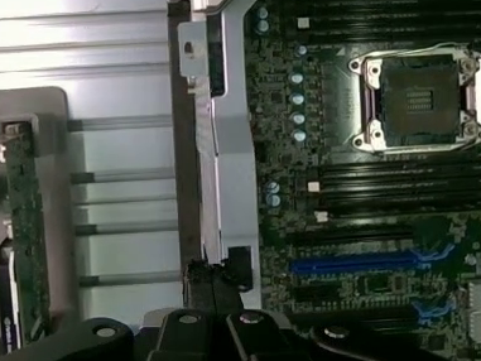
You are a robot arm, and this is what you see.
Prompt: How far should the jaws open to grab the CPU socket at <417, 96>?
Response: Probably around 8.2cm.

Prompt: Compute the depth of the motherboard at <419, 123> in camera coordinates.
Response: Depth: 36.2cm.

Prompt: Give me the depth of the CPU socket at <417, 96>.
Response: Roughly 36.1cm.

Prompt: Can you measure the motherboard at <419, 123> to the CPU socket at <417, 96>?
Response: About 1.9cm, straight-line.

